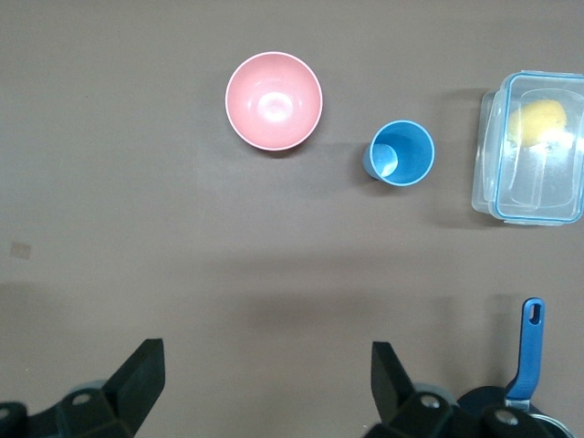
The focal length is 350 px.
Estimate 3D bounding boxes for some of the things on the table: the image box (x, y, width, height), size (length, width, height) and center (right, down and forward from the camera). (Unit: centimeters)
1. pink bowl: [225, 52, 98, 99]; [13.3, 13.1, 4.7]; [-2.6, -16.8, 52.2] cm
2. blue cup: [362, 120, 72, 66]; [8.7, 8.0, 9.9]; [14.1, -9.0, 50.4] cm

